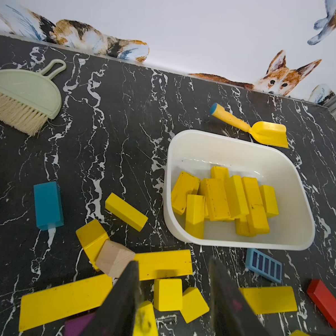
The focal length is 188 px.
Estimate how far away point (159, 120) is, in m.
0.376
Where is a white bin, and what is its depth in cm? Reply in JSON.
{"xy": [218, 148], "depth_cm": 33.0}
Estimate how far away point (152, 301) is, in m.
0.240
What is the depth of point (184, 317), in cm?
23.0
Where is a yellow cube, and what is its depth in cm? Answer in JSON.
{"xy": [167, 294], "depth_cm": 22.3}
